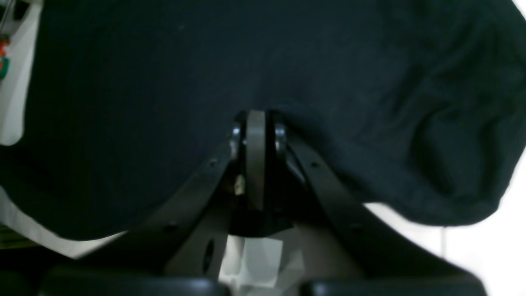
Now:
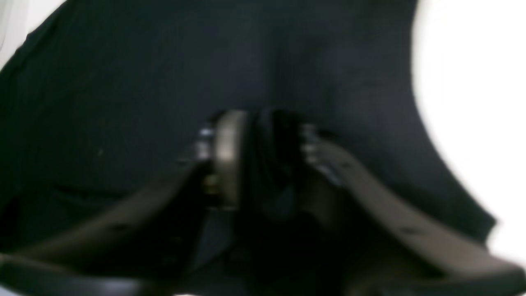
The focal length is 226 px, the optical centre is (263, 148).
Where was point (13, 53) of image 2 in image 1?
out of view
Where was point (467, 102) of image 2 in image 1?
out of view
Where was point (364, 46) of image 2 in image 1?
out of view
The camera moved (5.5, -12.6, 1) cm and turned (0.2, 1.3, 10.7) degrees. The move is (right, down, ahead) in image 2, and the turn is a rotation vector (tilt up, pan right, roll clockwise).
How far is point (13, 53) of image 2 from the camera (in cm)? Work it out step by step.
Same point in image 1: out of view, so can't triangulate
Depth by eye ≈ 34.0 cm
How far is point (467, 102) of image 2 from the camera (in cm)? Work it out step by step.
Same point in image 1: out of view, so can't triangulate
Depth by eye ≈ 11.8 cm
